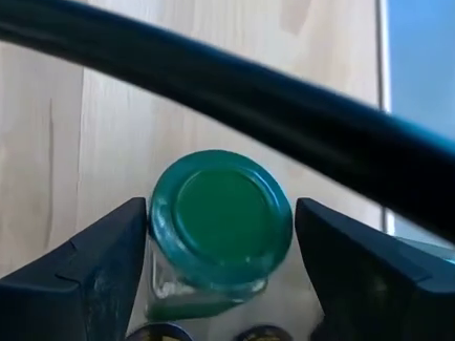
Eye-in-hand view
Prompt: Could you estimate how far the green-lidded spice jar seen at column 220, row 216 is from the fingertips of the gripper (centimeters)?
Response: 0.7 centimeters

